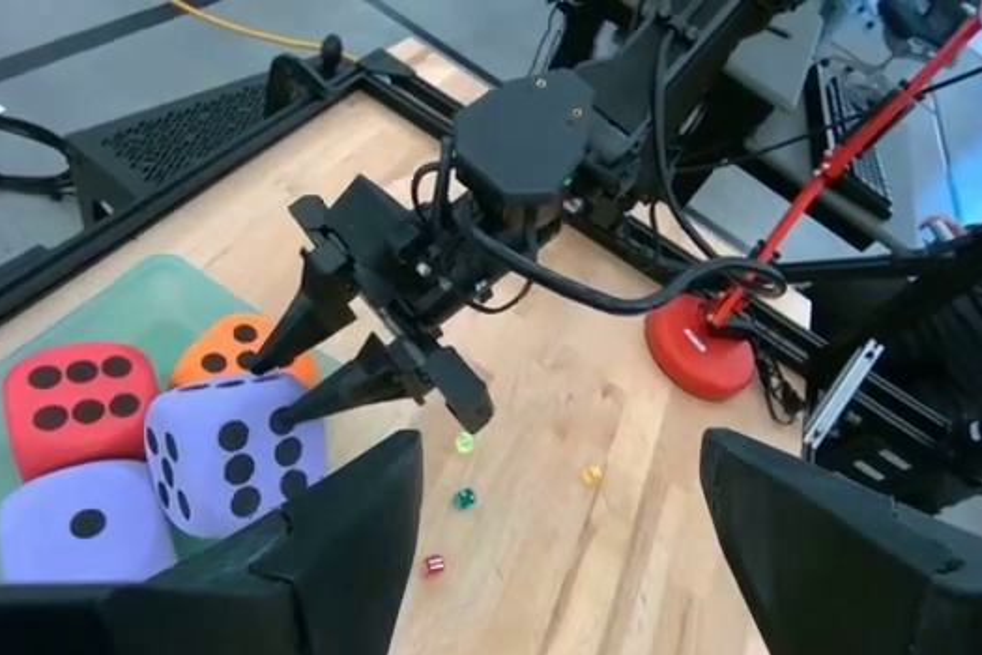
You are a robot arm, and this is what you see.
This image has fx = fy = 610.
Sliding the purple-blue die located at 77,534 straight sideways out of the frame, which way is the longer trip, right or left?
Right.
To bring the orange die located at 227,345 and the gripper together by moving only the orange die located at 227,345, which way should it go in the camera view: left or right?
Right.
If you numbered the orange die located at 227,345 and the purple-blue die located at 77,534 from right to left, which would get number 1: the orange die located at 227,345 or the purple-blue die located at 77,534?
The orange die.
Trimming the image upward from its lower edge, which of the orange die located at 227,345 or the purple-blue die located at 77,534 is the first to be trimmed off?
The purple-blue die.
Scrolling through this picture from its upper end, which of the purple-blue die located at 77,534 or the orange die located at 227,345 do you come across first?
The orange die.
